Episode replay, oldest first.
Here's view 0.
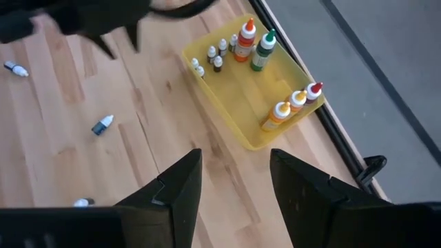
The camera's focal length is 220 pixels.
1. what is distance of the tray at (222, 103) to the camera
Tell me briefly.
I'd say 1.6ft.
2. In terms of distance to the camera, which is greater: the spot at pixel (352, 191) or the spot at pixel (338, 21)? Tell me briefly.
the spot at pixel (338, 21)
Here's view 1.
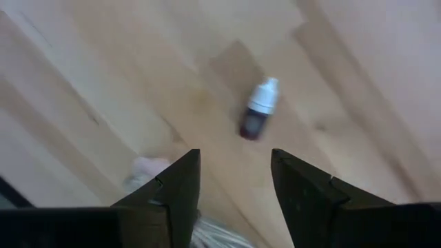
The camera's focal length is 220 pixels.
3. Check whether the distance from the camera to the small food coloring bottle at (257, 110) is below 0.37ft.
no
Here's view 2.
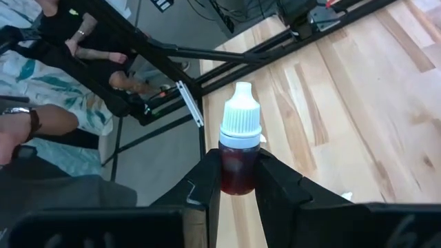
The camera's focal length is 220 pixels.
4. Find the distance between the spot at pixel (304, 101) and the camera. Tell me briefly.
The spot at pixel (304, 101) sits about 1.8ft away.
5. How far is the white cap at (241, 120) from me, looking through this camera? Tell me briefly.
0.3ft from the camera.
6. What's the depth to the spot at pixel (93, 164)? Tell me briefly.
I'd say 7.8ft.
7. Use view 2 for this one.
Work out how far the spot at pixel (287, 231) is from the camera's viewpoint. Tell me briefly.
About 0.2ft.
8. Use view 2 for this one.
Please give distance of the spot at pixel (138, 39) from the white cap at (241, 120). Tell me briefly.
Around 1.7ft, point to point.
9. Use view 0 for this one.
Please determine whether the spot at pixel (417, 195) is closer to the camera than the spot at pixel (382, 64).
yes
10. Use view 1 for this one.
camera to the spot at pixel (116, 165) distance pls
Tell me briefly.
Roughly 0.7ft.
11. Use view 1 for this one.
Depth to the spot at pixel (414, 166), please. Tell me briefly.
Its depth is about 0.6ft.
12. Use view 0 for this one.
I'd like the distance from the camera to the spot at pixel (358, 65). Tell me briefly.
Looks like 5.2ft.
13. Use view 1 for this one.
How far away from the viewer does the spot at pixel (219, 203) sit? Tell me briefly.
0.7ft, roughly.
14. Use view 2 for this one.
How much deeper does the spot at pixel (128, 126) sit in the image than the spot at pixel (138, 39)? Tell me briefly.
It's 6.6ft deeper.
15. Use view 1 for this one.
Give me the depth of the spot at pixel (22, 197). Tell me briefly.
Roughly 0.8ft from the viewpoint.
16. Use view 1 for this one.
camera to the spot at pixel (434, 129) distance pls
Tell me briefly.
0.5ft.
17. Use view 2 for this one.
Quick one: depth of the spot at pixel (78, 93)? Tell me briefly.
Its depth is about 8.5ft.
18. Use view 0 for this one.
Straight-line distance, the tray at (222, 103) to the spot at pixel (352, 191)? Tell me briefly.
The distance is about 1.4ft.
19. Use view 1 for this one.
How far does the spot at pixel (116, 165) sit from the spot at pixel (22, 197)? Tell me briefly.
About 0.4ft apart.
